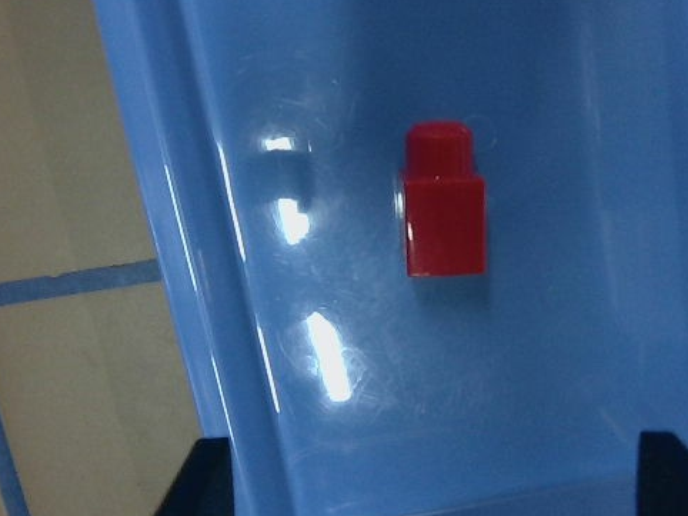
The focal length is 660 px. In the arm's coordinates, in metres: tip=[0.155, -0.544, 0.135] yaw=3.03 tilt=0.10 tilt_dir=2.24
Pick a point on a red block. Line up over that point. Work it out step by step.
Red block: pixel (443, 187)
Spot straight below the gripper: (389, 290)
Gap right in the image ≈ 0.019 m
Gap up in the image ≈ 0.049 m
Image right, in the arm's axes = (cos(yaw), sin(yaw)) = (cos(3.03), sin(3.03)) = (-0.994, 0.111)
Image up, in the arm's axes = (-sin(yaw), cos(yaw)) = (-0.111, -0.994)
Move = gap right × image right + gap up × image up = 0.019 × (-0.994, 0.111) + 0.049 × (-0.111, -0.994) = (-0.024, -0.047) m
New position = tip + move = (0.155, -0.544) + (-0.024, -0.047) = (0.131, -0.591) m
Length of the move = √((-0.024)² + (-0.047)²) = 0.053 m
Lined up before the move (within 0.02 m)? 0.053 ≥ 0.02, so no
